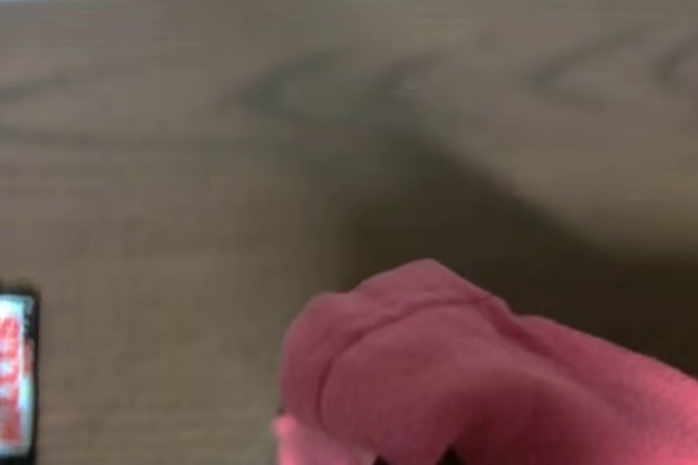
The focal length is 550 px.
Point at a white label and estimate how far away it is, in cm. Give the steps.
Position in the image: (10, 387)
Edges: (9, 295), (9, 455)
Span in the image = 455 - 295 = 160 px
Physical span ~ 9.0 cm
Depth = focal length * physical span / span in the image = 550 * 9.0 / 160 = 30.9 cm
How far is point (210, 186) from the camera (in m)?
0.35
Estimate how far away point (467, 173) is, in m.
0.36
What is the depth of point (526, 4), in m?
0.41
